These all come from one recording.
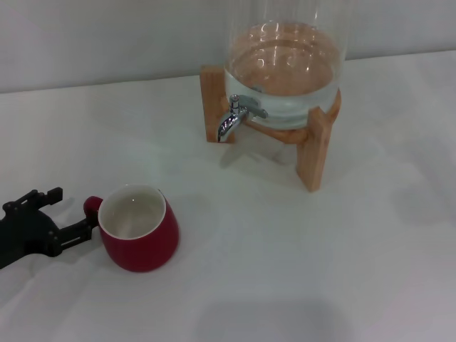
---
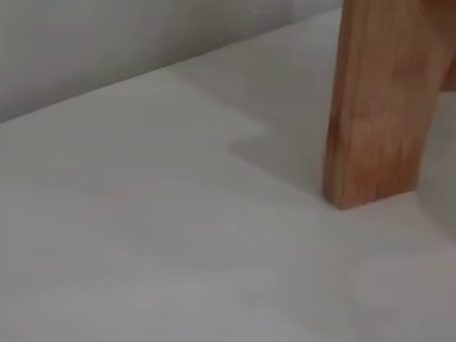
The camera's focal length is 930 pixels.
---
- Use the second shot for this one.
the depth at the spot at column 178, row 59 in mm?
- 539mm
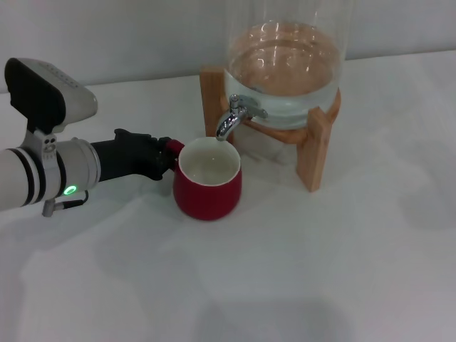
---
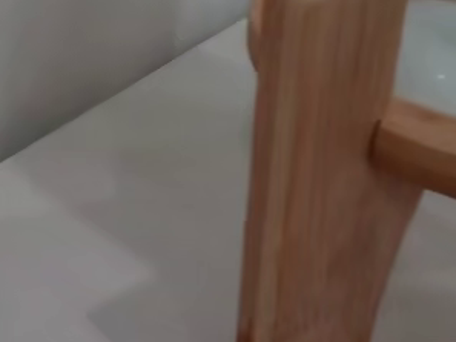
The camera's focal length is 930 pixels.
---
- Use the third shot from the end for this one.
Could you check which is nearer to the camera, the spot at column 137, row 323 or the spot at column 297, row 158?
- The spot at column 137, row 323
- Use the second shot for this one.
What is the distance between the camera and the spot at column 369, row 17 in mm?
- 359mm
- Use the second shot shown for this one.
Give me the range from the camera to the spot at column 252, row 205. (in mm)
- 397mm
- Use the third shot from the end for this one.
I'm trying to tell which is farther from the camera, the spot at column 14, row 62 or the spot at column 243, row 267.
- The spot at column 14, row 62
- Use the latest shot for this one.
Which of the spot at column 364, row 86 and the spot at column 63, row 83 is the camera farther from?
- The spot at column 63, row 83
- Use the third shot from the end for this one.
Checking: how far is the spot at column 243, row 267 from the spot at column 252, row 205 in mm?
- 45mm
